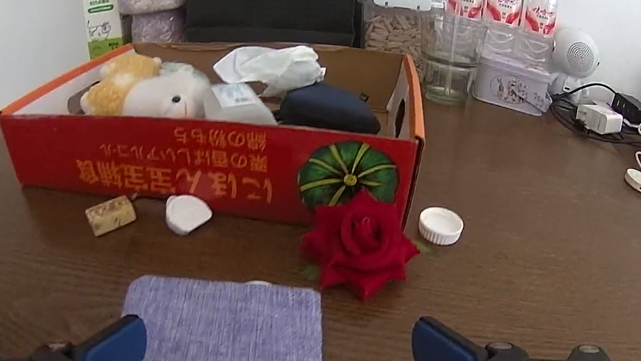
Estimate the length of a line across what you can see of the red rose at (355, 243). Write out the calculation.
Physical span ≈ 5.1 cm
Edge pixels: (336, 206), (379, 288)
Span in pixels = sqrt((379 - 336)^2 + (288 - 206)^2) = 93 px
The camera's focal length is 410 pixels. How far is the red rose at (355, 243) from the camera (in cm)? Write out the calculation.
Distance from the camera = focal length * physical span / span in pixels = 410 * 5.1 / 93 = 22.5 cm
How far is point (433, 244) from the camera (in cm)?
25.5
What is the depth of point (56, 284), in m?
0.22
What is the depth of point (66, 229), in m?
0.27
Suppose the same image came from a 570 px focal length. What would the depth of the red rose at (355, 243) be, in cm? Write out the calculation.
Distance from the camera = focal length * physical span / span in pixels = 570 * 5.1 / 93 = 31.3 cm
